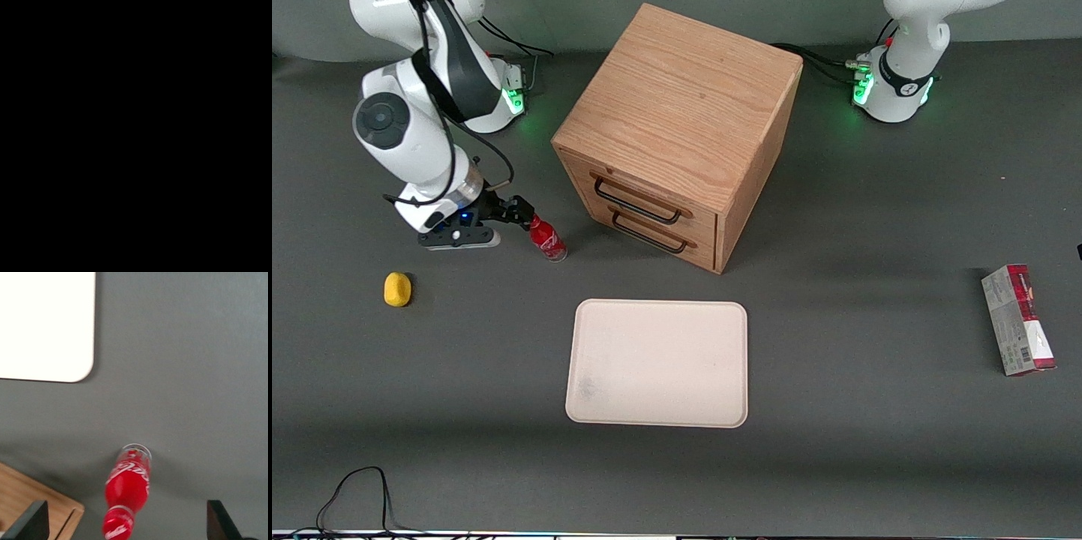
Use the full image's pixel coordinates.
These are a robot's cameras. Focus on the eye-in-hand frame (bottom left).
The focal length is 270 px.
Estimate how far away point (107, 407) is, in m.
0.413
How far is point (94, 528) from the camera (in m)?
0.455
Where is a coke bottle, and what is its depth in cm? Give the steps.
Location: (126, 491)
Edge pixels: (105, 492), (148, 495)
Size in the image = sqrt((148 - 105)^2 + (495 - 492)^2) = 43 px
Physical size: about 5.1 cm
Depth = focal length * physical size / size in the image = 270 * 5.1 / 43 = 32.0 cm
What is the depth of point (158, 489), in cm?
43.5
